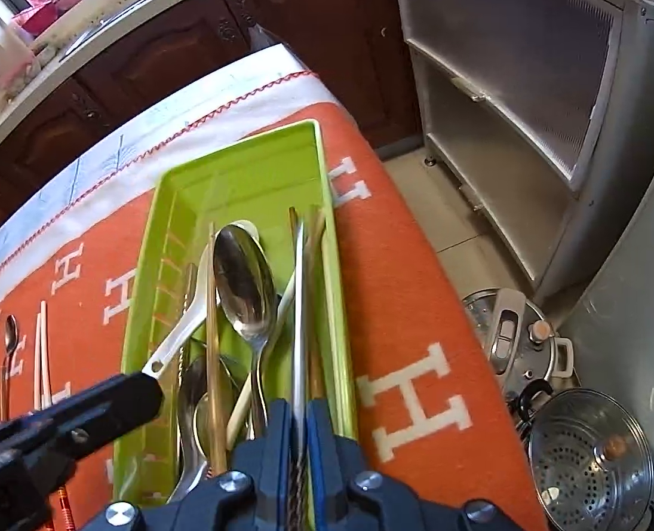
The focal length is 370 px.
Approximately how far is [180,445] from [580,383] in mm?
783

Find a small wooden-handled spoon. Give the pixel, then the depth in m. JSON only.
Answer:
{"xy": [7, 356], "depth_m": 0.264}

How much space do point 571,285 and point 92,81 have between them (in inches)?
46.23

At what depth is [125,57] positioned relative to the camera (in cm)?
62.3

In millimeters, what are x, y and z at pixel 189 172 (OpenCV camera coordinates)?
(-94, -67, 238)

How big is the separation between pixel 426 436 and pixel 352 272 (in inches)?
3.84

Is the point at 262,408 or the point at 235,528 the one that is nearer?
the point at 235,528

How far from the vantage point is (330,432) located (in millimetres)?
95

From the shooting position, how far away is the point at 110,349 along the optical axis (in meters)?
0.228

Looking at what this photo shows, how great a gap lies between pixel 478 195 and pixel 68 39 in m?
1.374

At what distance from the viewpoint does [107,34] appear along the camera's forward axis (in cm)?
55.5

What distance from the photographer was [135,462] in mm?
143

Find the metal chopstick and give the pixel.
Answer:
(297, 321)

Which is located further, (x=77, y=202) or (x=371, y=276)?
(x=77, y=202)

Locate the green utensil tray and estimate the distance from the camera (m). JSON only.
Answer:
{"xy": [235, 170], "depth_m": 0.242}

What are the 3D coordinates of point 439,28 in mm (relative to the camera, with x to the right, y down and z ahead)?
(234, -485, 605)

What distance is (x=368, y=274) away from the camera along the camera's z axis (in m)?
0.203

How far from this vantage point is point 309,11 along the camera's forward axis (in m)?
0.687

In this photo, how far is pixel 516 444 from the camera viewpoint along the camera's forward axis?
137 mm

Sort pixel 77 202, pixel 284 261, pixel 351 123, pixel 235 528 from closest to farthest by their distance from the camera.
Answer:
1. pixel 235 528
2. pixel 284 261
3. pixel 351 123
4. pixel 77 202

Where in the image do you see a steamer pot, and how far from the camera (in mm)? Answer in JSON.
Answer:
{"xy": [588, 469], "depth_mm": 428}
